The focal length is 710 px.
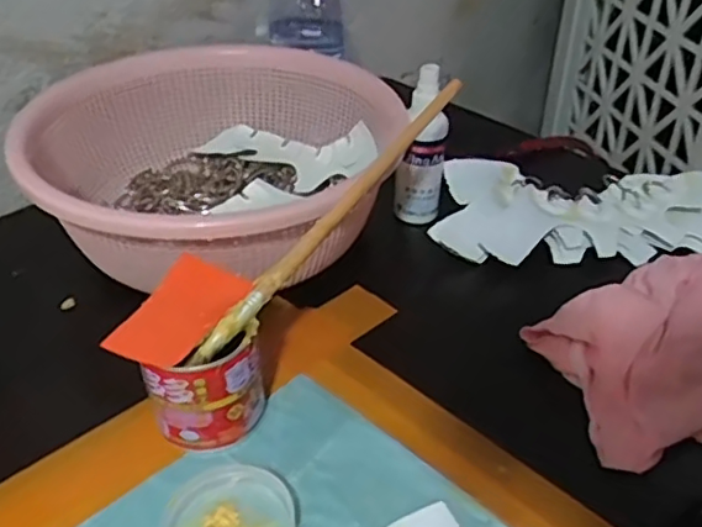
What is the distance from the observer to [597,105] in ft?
3.016

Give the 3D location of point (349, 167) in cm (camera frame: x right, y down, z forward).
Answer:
(-0.1, -8.2, 60.5)

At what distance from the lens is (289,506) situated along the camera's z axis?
380 mm

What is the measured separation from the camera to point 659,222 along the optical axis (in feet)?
1.866

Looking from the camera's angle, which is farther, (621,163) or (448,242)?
(621,163)

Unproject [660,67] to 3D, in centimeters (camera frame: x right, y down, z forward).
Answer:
(34.7, -22.0, 78.1)

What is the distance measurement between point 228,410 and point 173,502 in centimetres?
5.5

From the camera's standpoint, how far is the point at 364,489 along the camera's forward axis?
391 mm

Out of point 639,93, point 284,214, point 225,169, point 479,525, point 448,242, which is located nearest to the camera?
point 479,525

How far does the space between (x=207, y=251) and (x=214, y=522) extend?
0.161m

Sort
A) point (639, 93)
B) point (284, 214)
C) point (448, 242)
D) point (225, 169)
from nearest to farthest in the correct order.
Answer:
point (284, 214)
point (448, 242)
point (225, 169)
point (639, 93)

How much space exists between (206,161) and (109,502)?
0.345 meters

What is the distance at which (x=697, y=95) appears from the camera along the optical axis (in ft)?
2.351

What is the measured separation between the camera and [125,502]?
1.265 feet

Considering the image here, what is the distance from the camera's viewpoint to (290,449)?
1.352 feet

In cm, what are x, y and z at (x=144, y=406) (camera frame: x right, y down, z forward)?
(-12.2, 8.5, 42.6)

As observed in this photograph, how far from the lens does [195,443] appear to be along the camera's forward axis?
0.407 meters

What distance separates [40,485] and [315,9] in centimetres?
46.0

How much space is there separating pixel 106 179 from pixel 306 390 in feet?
0.982

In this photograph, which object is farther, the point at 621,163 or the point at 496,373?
the point at 621,163

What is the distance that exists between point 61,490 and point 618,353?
0.336 m

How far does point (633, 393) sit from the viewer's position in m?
0.423

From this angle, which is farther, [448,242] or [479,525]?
[448,242]
